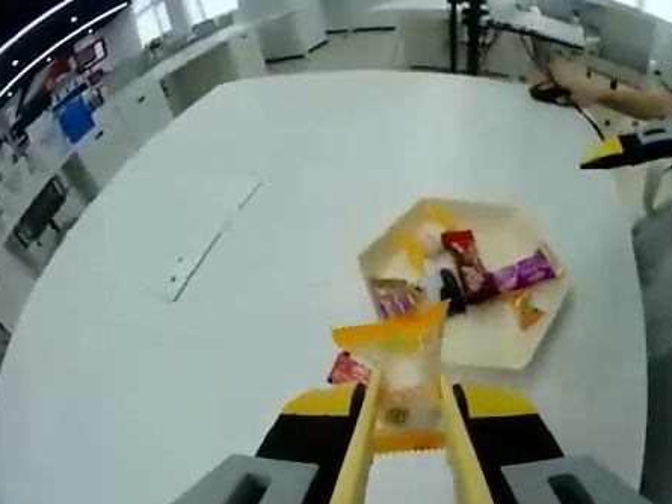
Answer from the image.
1. Determine whether the orange-wrapped snack at (402, 373) is positioned at a distance of less than 2 inches from the camera.
A) No
B) Yes
A)
2. I need to know which of the surface at (440, 26) and the surface at (589, 453) is farther from the camera.
A) the surface at (589, 453)
B) the surface at (440, 26)
B)
3. Distance between the surface at (440, 26) and the orange-wrapped snack at (402, 373) please
A) 92.5 inches
B) 61.4 inches
A)
4. What distance is the surface at (194, 468) from the camera at?
A) 10.1 inches
B) 47.2 inches
C) 21.8 inches
A)
5. From where the camera is, is the surface at (468, 408) the more distant one compared to the surface at (402, 80)?
A) No
B) Yes
A)
6. Guess how far the surface at (473, 228) is from the lens.
A) 40.6 inches
B) 13.8 inches
C) 8.1 inches
D) 23.7 inches
B)
7. How far does the camera sit from the surface at (369, 305)?
A) 7.8 inches
B) 36.5 inches
C) 21.9 inches
D) 13.1 inches
D)
